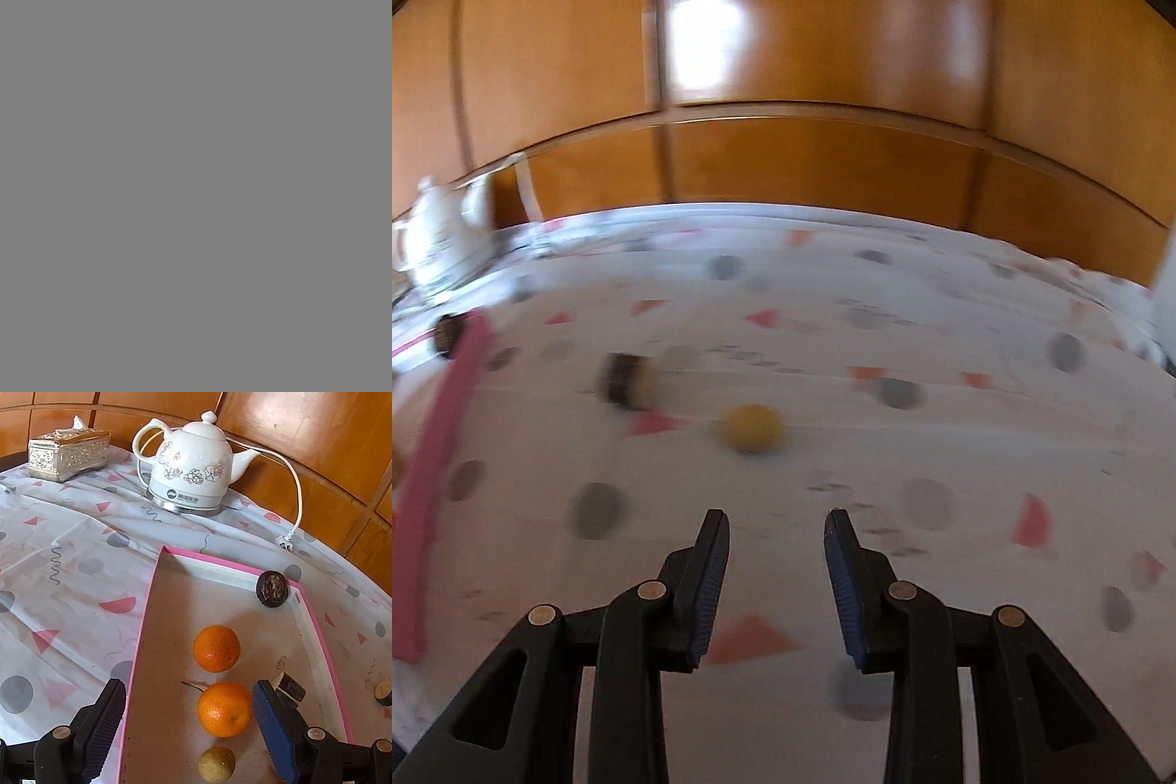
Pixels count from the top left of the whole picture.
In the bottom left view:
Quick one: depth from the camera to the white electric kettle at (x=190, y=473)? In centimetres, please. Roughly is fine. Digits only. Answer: 39
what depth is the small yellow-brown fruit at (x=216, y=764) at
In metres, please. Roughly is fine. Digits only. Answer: 0.13
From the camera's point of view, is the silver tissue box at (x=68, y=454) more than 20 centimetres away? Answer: Yes
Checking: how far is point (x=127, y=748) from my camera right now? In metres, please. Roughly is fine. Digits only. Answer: 0.14
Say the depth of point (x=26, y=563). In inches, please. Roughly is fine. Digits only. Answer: 9
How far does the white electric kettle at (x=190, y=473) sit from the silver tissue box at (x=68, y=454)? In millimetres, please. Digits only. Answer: 268
